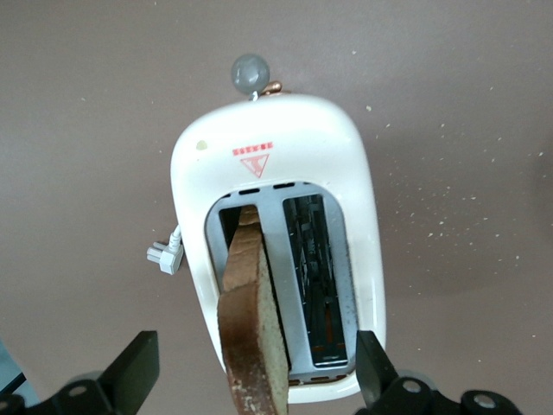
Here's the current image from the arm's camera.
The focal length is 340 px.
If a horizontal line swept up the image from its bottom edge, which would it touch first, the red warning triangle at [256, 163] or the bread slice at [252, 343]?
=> the bread slice
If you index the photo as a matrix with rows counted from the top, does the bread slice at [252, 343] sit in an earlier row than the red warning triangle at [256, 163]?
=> no
